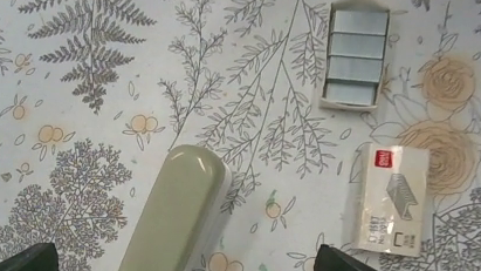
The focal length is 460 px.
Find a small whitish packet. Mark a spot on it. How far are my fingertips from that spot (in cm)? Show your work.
Where the fingertips would meet: pixel (186, 255), depth ≈ 14.9 cm
Small whitish packet: pixel (393, 171), depth ≈ 22.7 cm
Ahead = object depth − fingertip depth = 22.7 − 14.9 = 7.8 cm
Right of the fingertips ≈ 10.2 cm
Down from the fingertips ≈ -3.2 cm
Distance = √(ahead² + right² + down²) = √(7.8² + 10.2² + (-3.2)²) = 13.2 cm
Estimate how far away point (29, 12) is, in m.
0.29
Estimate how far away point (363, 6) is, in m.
0.25
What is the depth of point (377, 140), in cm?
24.7
